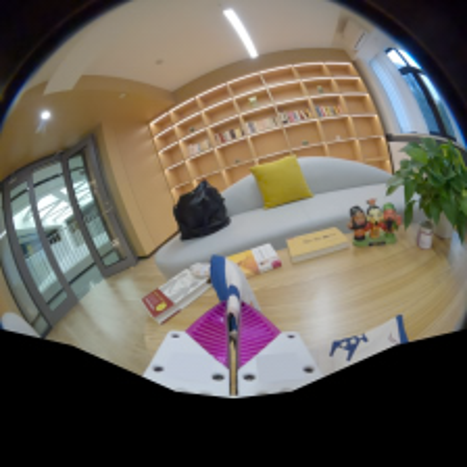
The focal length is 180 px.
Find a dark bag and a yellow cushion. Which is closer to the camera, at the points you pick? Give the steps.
Dark bag: at (201, 211), depth ≈ 119.5 cm
Yellow cushion: at (280, 182), depth ≈ 136.2 cm
Comparison: 119.5 < 136.2
Answer: dark bag
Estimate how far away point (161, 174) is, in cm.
293.9
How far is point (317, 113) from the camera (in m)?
2.19
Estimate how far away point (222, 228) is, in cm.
128.3
